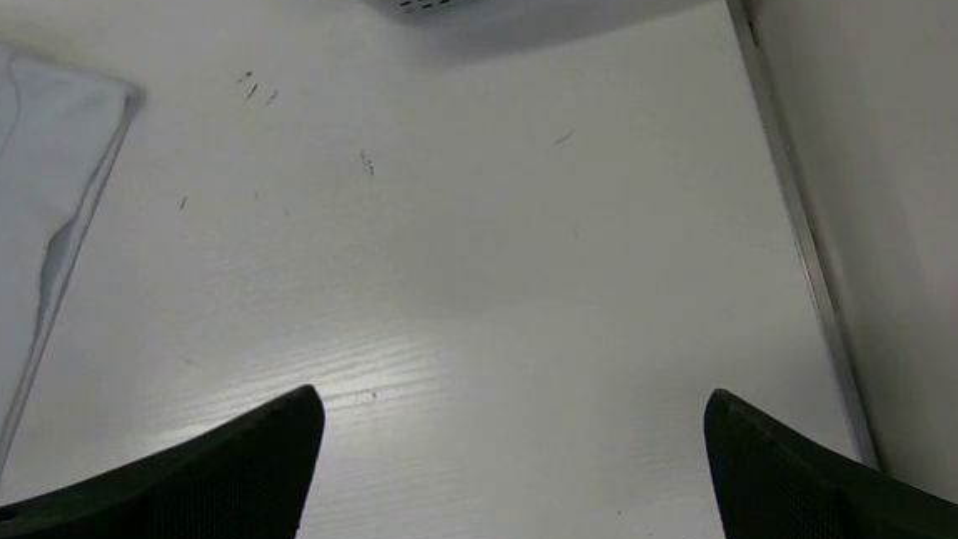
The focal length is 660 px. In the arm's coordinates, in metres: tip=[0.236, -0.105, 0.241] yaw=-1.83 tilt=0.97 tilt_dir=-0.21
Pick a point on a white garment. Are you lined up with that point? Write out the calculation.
White garment: at (57, 117)
Spot straight below the gripper: (558, 390)
Error right in the picture ~ -0.316 m
Error up in the picture ~ 0.170 m
Picture right, in the arm's axes = (cos(yaw), sin(yaw)) = (cos(-1.83), sin(-1.83)) = (-0.256, -0.967)
Picture up, in the arm's axes = (-sin(yaw), cos(yaw)) = (0.967, -0.256)
Move = error right * picture right + error up * picture up = -0.316 * (-0.256, -0.967) + 0.170 * (0.967, -0.256) = (0.245, 0.262) m
Target = tip + move = (0.236, -0.105) + (0.245, 0.262) = (0.481, 0.157) m
Distance to move = sqrt(0.245**2 + 0.262**2) = 0.359 m
Lined up (within 0.02 m)? 0.359 >= 0.02, so no
